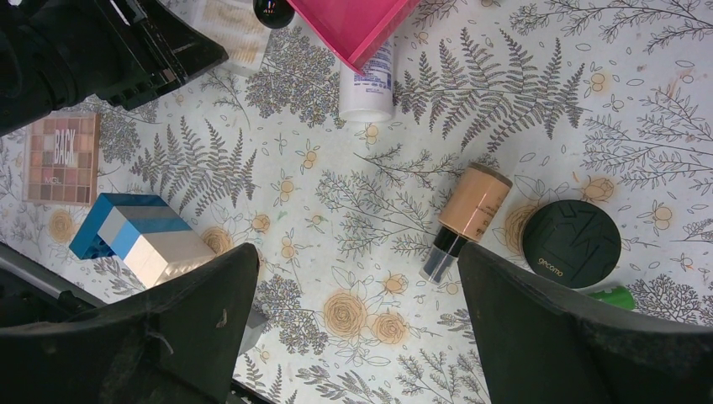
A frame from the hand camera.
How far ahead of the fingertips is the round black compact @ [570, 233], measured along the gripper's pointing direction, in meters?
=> That'd be 0.065 m.
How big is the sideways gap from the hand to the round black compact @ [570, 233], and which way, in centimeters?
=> About 14.7 cm to the right.
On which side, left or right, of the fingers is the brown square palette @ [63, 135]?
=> Confirmed: left.
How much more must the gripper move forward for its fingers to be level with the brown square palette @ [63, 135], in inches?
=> Something like 9.9 in.
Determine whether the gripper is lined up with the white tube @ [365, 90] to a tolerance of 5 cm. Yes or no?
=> yes
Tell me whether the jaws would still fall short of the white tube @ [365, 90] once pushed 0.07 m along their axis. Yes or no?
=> yes
